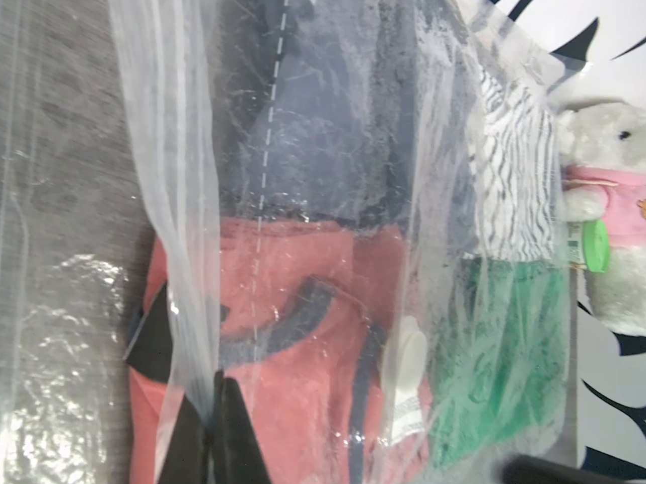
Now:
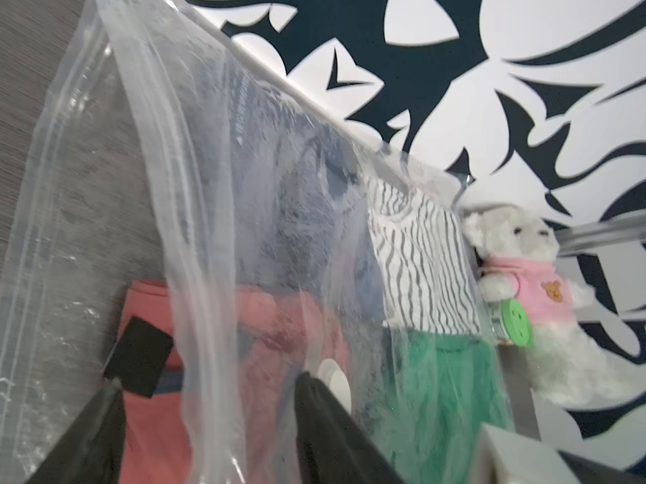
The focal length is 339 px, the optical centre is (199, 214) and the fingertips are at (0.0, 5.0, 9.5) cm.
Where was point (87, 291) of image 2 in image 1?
[96, 234]
